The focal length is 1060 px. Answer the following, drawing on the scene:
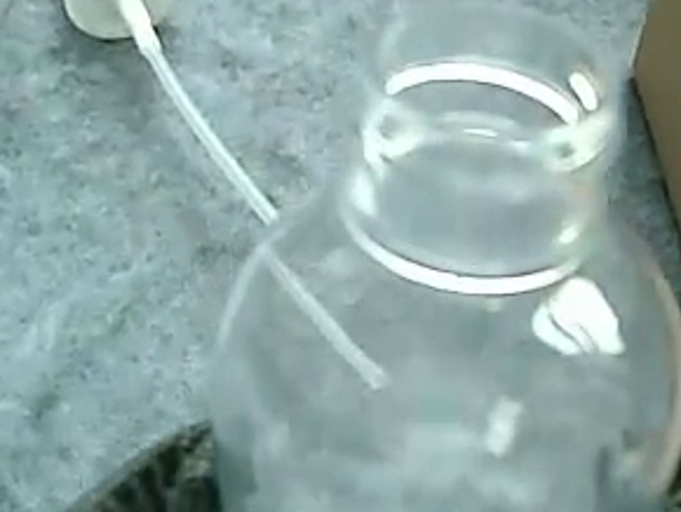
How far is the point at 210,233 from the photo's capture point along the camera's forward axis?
20.0cm

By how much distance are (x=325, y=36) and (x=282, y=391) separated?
0.124 metres

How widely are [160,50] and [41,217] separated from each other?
0.130 feet

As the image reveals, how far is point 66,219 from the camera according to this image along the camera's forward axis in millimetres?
200

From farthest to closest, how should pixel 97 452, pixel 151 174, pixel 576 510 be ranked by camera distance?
1. pixel 151 174
2. pixel 97 452
3. pixel 576 510

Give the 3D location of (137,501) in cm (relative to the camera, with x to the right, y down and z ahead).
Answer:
(-2.0, 2.5, 10.8)

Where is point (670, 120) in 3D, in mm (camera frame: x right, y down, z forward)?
(63, -26, 199)

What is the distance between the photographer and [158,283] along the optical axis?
0.195 metres

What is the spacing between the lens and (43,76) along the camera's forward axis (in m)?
0.216

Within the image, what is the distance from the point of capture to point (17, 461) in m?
0.178

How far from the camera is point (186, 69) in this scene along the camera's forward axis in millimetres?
218

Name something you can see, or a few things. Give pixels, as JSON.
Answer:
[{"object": "upright clear bottle", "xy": [452, 386]}]

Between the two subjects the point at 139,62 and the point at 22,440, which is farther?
the point at 139,62

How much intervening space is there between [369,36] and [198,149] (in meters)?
0.045

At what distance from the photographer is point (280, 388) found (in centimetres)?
11.6

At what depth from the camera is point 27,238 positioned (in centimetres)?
19.8

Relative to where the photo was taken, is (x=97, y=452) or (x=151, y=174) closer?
(x=97, y=452)

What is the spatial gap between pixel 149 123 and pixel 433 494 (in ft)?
0.399
